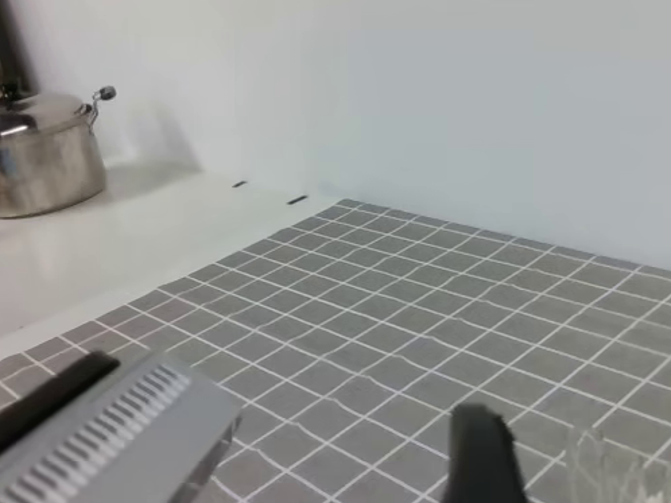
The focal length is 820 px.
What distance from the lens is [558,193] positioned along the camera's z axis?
2.658 ft

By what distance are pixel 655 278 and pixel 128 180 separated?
0.854 meters

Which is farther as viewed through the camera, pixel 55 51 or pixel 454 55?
pixel 55 51

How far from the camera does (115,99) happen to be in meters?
1.421

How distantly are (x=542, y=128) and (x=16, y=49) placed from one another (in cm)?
121.3

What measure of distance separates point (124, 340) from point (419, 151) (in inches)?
15.14

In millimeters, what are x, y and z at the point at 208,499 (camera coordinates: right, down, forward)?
(-85, 166, 544)

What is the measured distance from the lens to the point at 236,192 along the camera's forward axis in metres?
1.171

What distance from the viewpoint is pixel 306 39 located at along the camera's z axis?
997 millimetres

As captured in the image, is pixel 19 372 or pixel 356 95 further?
pixel 356 95

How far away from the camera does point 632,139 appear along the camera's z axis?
730mm

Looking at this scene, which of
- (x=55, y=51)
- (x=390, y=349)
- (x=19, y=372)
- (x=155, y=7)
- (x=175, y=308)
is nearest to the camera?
(x=390, y=349)

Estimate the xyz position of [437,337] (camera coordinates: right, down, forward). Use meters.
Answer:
(0.087, 0.074, 0.698)

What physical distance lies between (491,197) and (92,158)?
2.243 feet

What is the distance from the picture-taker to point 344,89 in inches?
38.61

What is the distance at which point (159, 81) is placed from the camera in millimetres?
1289

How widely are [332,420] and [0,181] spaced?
0.818 m

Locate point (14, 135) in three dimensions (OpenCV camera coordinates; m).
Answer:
(-0.461, -0.165, 1.201)

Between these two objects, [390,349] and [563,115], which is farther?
[563,115]

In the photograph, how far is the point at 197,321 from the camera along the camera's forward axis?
795 mm

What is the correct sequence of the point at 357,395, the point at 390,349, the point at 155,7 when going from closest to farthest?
1. the point at 357,395
2. the point at 390,349
3. the point at 155,7

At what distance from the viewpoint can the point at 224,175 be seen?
1.255 m

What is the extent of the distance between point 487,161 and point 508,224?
7.1 centimetres
